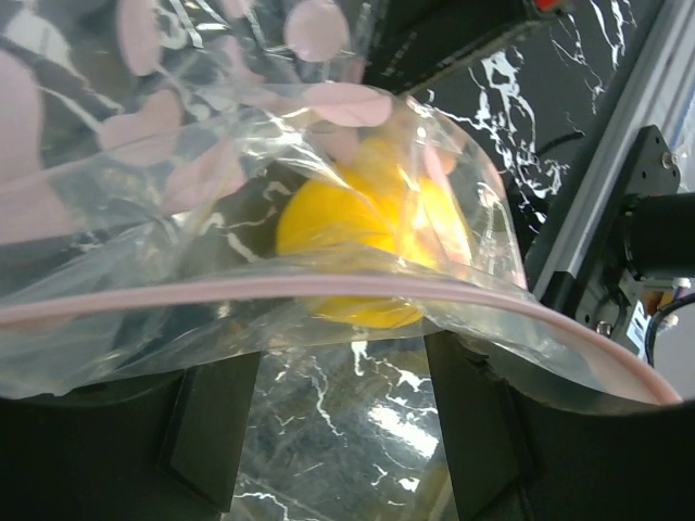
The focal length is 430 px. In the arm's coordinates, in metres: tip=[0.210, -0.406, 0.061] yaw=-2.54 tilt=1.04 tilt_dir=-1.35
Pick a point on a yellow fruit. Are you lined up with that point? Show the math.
Yellow fruit: at (382, 211)
Going straight down, the gripper lands at: (286, 312)
Offset right in the image ~ 0.018 m
Offset up in the image ~ 0.041 m
Image right, in the arm's axes = (cos(yaw), sin(yaw)) = (cos(-2.54), sin(-2.54)) = (-0.824, -0.566)
Image up, in the arm's axes = (-sin(yaw), cos(yaw)) = (0.566, -0.824)
Move = offset right * image right + offset up * image up = 0.018 * (-0.824, -0.566) + 0.041 * (0.566, -0.824) = (0.008, -0.044) m
Target = tip + move = (0.210, -0.406) + (0.008, -0.044) = (0.218, -0.450) m
Length of the move = sqrt(0.008**2 + (-0.044)**2) = 0.045 m
Lined up (within 0.02 m)? 0.045 >= 0.02, so no
